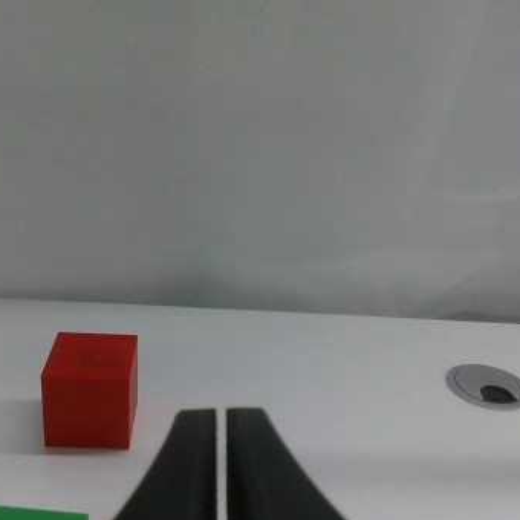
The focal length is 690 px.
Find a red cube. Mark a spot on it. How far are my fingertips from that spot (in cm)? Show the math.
Where the fingertips would meet: pixel (231, 465), depth ≈ 11.9 cm
Red cube: pixel (92, 364), depth ≈ 40.1 cm
Forward = object depth - fingertip depth = 40.1 - 11.9 = 28.2 cm
Right of the fingertips ≈ -6.3 cm
Down from the fingertips ≈ 1.8 cm
Total distance = √(forward² + right² + down²) = √(28.2² + (-6.3)² + 1.8²) = 29.0 cm
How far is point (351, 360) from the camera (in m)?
0.529
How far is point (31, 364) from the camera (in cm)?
50.0
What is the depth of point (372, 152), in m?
0.555
